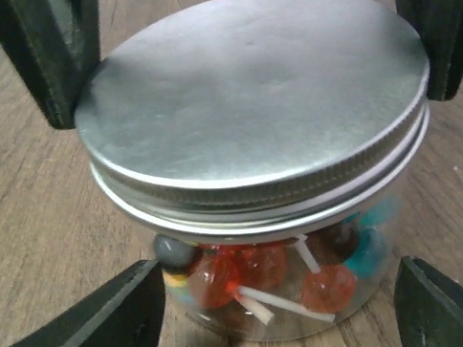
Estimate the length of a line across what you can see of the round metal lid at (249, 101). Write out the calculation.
Real size ~ 7.4 cm
Endpoints: (84, 140), (427, 59)
Apparent size = sqrt((427 - 84)**2 + (140 - 59)**2) = 352 px
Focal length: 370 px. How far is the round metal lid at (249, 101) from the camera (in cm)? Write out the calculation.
Depth = focal length * real size / apparent size = 370 * 7.4 / 352 = 7.8 cm
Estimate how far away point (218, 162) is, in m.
0.065
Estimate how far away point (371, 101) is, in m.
0.072
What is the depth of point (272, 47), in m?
0.091
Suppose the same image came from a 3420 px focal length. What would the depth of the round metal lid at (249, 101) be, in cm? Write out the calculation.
Depth = focal length * real size / apparent size = 3420 * 7.4 / 352 = 71.9 cm
